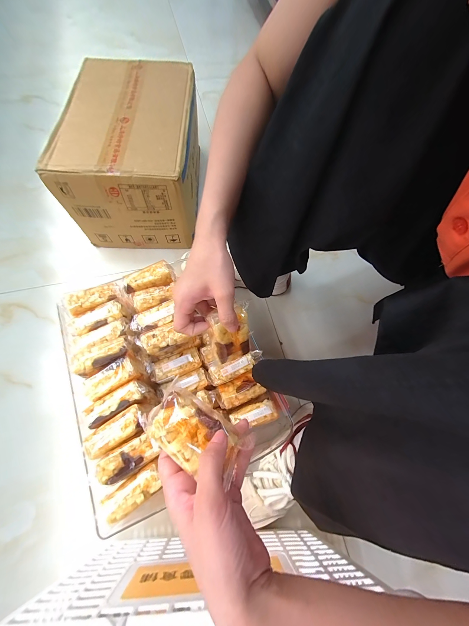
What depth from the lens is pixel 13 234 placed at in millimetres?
562

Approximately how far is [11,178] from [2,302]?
29.53 inches

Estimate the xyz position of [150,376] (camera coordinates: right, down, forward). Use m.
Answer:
(-0.132, 0.100, 0.366)

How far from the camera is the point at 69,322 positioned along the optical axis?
0.361m

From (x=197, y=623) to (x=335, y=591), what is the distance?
12.7 cm

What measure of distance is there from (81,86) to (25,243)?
1.216 feet

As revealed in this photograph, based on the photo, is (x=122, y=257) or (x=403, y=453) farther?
(x=122, y=257)

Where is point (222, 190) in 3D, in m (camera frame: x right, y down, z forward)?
(-0.013, -0.133, 0.252)

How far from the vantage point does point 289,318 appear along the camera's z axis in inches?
21.63

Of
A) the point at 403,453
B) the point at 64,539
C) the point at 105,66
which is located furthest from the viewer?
the point at 105,66

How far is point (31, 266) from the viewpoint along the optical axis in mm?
555

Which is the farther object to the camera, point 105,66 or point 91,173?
point 105,66

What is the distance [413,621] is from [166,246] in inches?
24.93

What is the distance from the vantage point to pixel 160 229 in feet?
1.716

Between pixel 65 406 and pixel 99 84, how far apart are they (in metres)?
0.683

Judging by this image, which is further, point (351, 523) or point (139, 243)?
point (139, 243)

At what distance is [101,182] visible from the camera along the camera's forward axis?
1.382 feet

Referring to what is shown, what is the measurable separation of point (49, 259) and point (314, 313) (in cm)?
66.3

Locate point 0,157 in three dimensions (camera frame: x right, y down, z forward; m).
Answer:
(-0.847, -0.561, 0.842)

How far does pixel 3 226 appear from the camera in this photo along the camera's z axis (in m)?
0.563

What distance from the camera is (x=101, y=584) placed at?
0.258 meters

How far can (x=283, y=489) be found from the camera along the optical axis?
12.84 inches

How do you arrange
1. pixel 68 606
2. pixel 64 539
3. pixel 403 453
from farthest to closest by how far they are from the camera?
pixel 64 539 → pixel 68 606 → pixel 403 453
